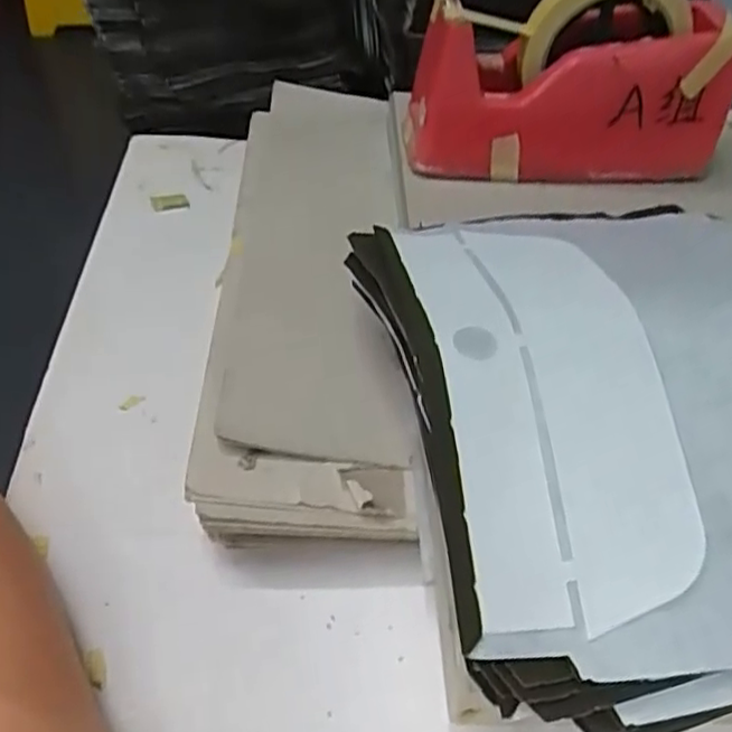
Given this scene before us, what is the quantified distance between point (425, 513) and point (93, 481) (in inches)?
6.93

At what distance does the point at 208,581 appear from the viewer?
13.51 inches

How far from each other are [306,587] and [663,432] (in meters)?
0.177

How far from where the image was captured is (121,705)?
1.002 feet

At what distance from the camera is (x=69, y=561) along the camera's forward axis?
1.131 ft

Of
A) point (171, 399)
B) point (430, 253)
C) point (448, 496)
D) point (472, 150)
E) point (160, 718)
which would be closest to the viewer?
point (448, 496)

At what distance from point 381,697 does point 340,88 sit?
46.8 centimetres

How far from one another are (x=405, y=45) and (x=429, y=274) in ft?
1.094

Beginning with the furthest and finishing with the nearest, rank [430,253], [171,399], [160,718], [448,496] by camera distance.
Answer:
[171,399], [430,253], [160,718], [448,496]

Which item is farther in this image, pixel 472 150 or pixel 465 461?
pixel 472 150

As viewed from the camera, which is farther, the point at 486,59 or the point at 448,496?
the point at 486,59

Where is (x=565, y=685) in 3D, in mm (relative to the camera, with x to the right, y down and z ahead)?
(68, 109, 247)

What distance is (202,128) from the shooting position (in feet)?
1.975

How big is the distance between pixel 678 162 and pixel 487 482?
32.8cm

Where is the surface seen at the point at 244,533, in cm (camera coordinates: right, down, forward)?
(-5.6, 7.7, 32.8)

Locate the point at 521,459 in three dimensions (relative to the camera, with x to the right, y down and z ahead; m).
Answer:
(0.058, 0.035, 0.270)

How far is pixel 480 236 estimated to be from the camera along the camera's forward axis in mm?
380

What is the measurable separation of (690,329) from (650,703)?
0.152m

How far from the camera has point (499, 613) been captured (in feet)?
0.808

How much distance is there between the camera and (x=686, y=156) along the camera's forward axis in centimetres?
48.5

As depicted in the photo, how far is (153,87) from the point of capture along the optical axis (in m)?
0.589

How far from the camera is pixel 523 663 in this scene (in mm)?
246

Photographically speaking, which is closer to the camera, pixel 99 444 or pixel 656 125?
pixel 99 444
